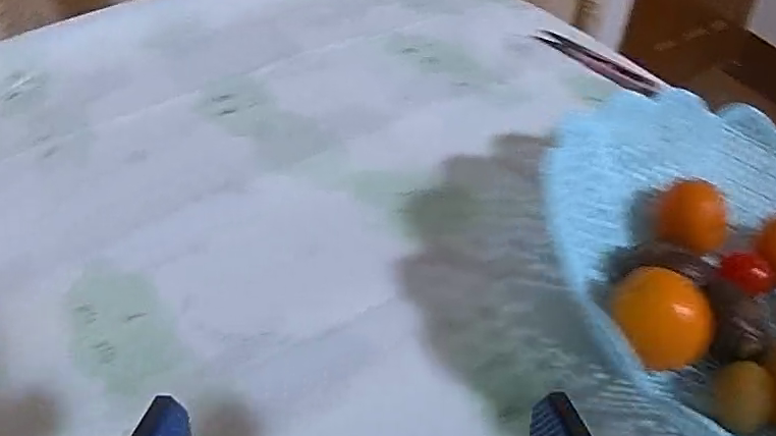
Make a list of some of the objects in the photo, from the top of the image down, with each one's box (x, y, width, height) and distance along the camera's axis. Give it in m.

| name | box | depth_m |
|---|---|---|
| orange fruit | [655, 179, 73, 75] | 0.259 |
| small red tomato | [718, 252, 56, 44] | 0.241 |
| orange fruit | [610, 267, 104, 104] | 0.211 |
| brown round fruit | [713, 361, 61, 74] | 0.208 |

